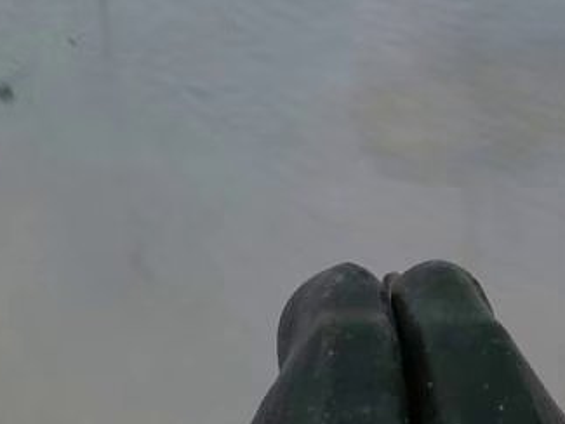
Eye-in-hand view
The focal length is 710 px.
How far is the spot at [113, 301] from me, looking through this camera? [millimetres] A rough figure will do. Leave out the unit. 303
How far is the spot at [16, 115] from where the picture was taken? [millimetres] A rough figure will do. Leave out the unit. 276
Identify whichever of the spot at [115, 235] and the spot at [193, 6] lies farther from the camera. spot at [115, 235]
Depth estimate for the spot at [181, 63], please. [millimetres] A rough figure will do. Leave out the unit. 231
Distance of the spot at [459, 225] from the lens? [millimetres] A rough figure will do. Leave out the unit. 215
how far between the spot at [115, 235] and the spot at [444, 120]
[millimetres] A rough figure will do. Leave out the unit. 143
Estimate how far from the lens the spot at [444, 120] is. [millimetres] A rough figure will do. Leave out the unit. 202
